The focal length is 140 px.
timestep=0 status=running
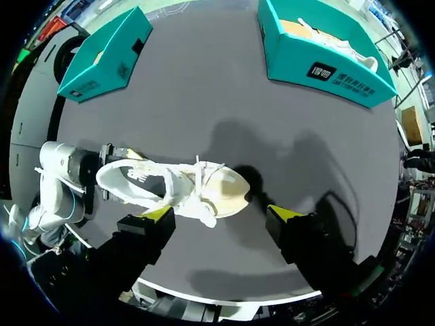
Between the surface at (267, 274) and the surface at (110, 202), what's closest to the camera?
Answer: the surface at (267, 274)
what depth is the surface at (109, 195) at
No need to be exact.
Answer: 25 cm
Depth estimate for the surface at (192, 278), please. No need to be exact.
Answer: 28 cm
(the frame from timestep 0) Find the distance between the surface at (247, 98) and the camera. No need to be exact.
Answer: 29 cm
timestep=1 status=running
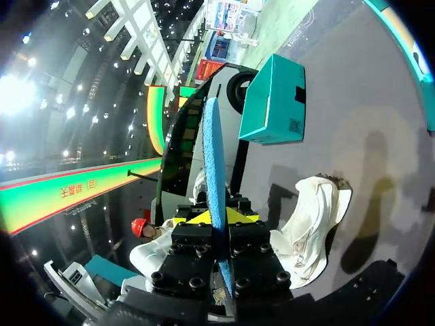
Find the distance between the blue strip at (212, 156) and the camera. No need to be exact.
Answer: 8 cm
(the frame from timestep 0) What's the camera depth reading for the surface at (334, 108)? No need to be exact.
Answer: 26 cm
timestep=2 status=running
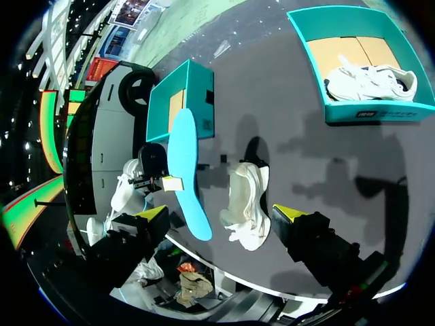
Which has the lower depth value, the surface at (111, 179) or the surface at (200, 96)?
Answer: the surface at (200, 96)
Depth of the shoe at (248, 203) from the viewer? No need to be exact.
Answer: 33 cm
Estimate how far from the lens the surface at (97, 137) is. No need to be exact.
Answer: 174 cm
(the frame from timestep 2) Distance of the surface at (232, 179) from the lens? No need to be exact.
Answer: 38 cm
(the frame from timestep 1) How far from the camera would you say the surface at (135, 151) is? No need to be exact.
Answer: 617 cm
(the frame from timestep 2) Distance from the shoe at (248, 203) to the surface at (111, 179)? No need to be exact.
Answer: 254 cm
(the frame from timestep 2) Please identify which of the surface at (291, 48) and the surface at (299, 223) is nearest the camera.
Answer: the surface at (299, 223)
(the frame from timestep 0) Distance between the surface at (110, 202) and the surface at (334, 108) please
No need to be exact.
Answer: 66 cm
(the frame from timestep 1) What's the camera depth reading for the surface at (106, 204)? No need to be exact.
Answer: 473 cm
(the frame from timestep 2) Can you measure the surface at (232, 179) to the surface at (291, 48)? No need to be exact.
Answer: 47 cm
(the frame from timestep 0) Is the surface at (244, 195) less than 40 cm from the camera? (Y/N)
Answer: Y
